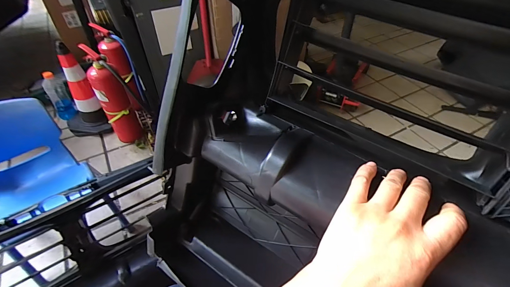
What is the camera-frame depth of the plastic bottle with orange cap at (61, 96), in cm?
141.9
